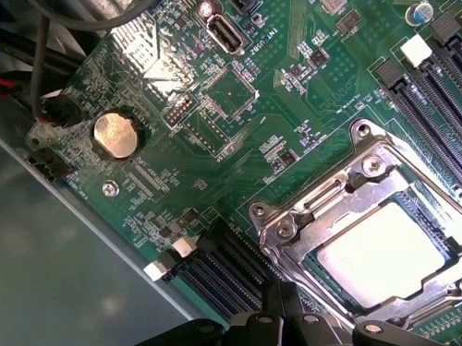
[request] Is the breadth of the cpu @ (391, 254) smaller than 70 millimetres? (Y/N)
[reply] Y
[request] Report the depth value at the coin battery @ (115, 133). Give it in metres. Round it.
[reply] About 0.16 metres from the camera.
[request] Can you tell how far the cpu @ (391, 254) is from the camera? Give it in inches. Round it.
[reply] Close to 6 inches.
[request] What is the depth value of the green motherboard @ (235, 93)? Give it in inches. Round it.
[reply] I'd say 6 inches.
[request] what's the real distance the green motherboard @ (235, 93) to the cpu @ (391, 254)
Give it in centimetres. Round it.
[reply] Straight line: 9 centimetres.
